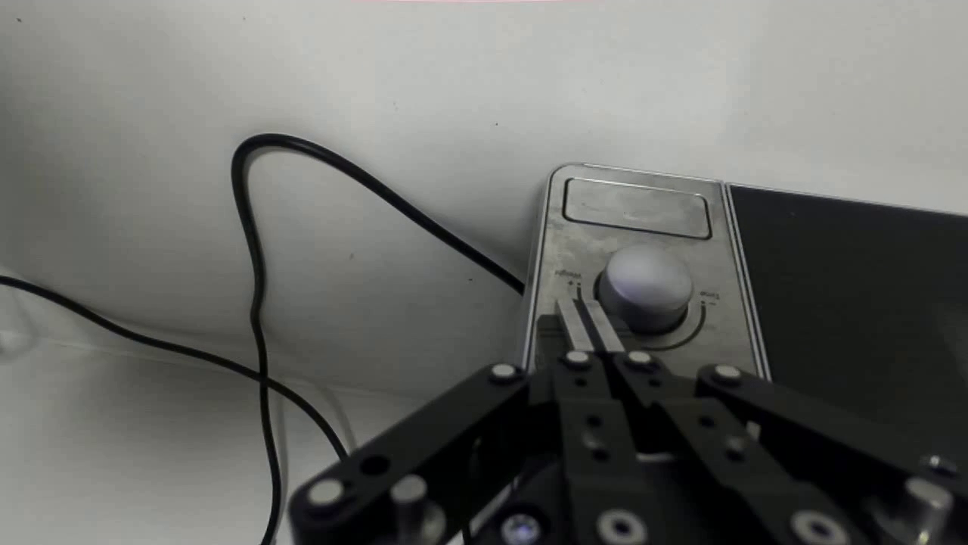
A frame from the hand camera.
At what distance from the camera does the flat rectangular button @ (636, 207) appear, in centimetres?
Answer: roughly 21.8 centimetres
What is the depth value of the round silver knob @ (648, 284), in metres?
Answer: roughly 0.177 metres
